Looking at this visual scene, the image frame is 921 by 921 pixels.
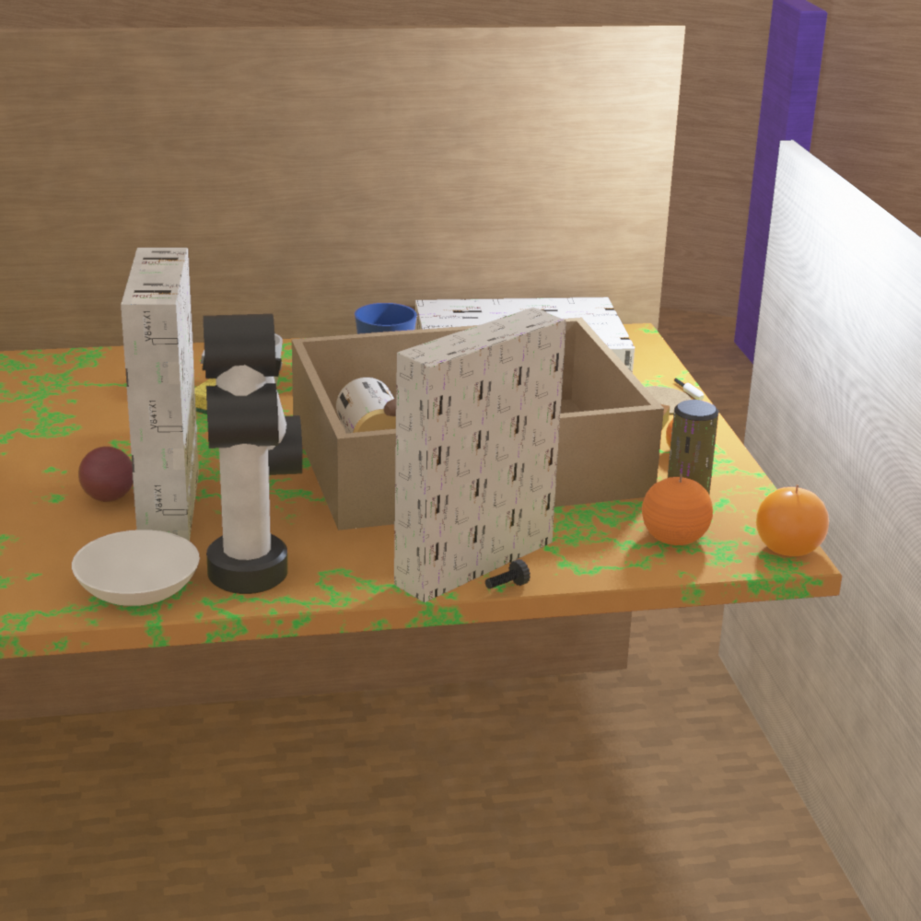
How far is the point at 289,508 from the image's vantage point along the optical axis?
1.944 metres

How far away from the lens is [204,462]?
204.6 centimetres

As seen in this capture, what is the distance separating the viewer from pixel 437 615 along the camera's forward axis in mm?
1770

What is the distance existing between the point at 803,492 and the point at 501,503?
35.5 cm

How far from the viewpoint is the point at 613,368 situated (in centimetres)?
206.8

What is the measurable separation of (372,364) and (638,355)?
0.460 metres

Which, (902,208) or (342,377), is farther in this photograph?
(902,208)

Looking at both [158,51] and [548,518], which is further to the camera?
[158,51]

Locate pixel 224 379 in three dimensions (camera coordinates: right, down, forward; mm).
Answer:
(-247, -84, 1693)

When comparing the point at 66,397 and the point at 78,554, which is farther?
the point at 66,397

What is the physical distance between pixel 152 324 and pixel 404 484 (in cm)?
32.1

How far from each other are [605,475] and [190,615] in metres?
0.544

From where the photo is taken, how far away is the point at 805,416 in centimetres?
240.2

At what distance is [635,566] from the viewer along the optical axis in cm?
184.6

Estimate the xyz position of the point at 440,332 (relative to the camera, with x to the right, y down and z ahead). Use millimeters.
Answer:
(-26, -169, 2144)

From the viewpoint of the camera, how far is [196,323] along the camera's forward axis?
237.7 cm

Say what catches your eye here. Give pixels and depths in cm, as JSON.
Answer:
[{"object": "plug", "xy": [690, 390], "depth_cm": 226.7}]

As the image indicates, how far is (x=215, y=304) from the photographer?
93.26 inches
